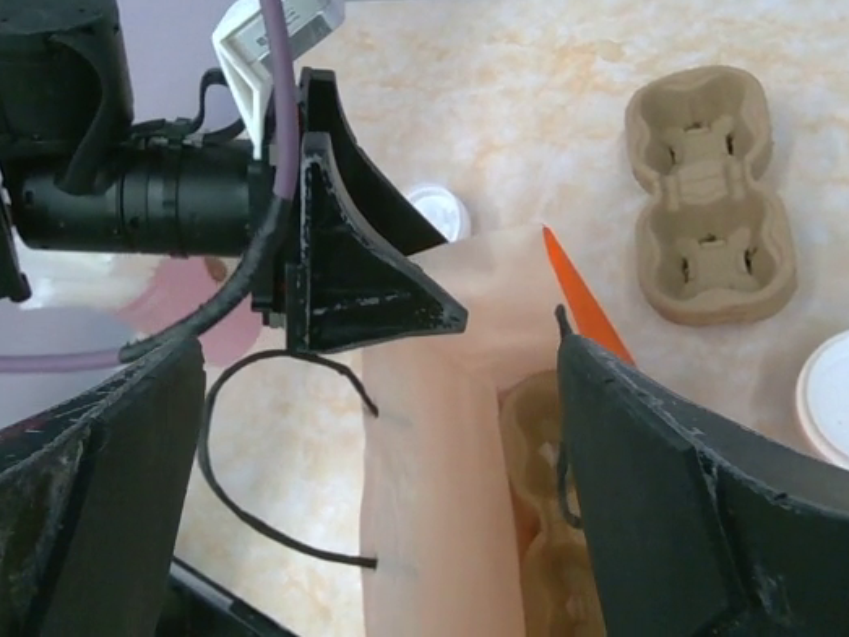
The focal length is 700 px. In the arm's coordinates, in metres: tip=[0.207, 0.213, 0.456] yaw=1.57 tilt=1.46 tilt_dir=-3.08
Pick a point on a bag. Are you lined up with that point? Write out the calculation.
Bag: pixel (473, 543)
Spot straight below the gripper: (674, 597)
Error right in the image ≈ -0.101 m
Error up in the image ≈ 0.024 m
Image right, in the arm's axes = (cos(yaw), sin(yaw)) = (cos(1.57), sin(1.57)) = (0.001, 1.000)
Image up, in the arm's axes = (-sin(yaw), cos(yaw)) = (-1.000, 0.001)
Move = error right × image right + error up × image up = -0.101 × (0.001, 1.000) + 0.024 × (-1.000, 0.001) = (-0.024, -0.101) m
Goal = tip + move = (0.207, 0.213) + (-0.024, -0.101) = (0.183, 0.112) m
Length of the move = √((-0.024)² + (-0.101)²) = 0.104 m
Lined up (within 0.02 m)? 0.104 ≥ 0.02, so no
